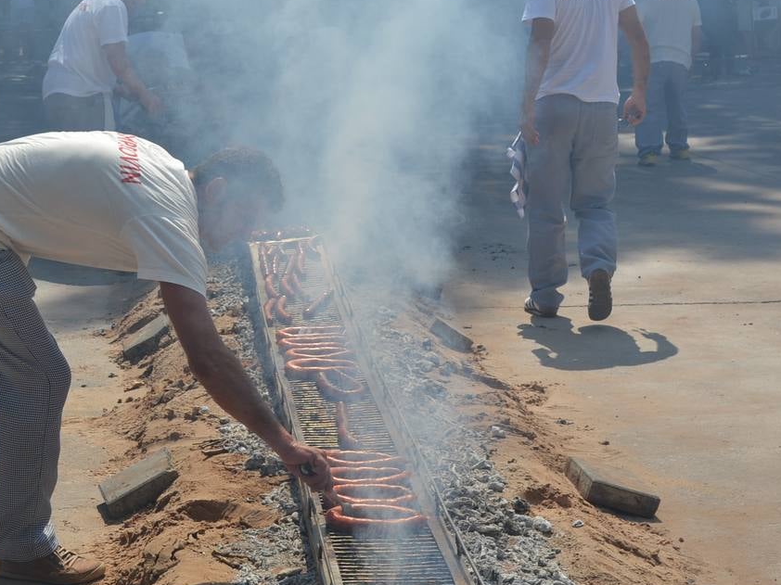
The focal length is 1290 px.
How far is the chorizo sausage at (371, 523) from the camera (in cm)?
373.6
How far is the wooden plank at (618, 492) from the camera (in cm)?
427.0
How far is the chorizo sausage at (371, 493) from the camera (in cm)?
399.4
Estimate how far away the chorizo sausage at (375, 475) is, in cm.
414.8
